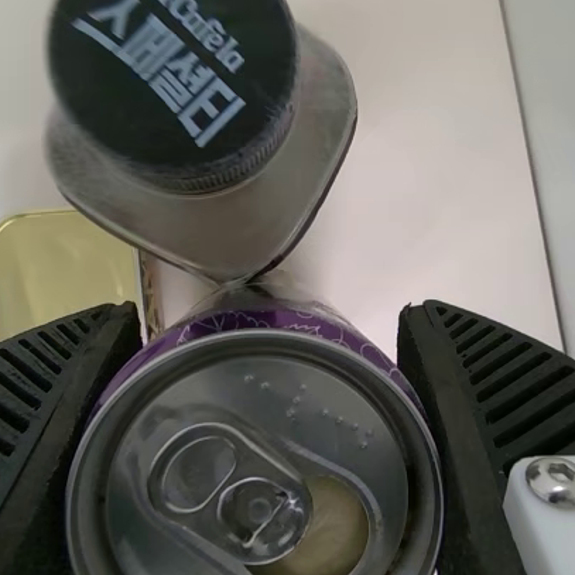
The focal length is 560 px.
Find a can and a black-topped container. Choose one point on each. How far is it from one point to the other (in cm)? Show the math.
Can: pixel (257, 469), depth ≈ 8.1 cm
Black-topped container: pixel (204, 120), depth ≈ 8.5 cm
Offset across the image ≈ 5.3 cm
Depth offset = 8.5 − 8.1 = 0.4 cm
Total distance = √(offset across the image² + depth offset²) = √(5.3² + 0.4²) = 5.3 cm
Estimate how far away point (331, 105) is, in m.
0.121
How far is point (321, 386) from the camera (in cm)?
8.5
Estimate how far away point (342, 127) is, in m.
0.126
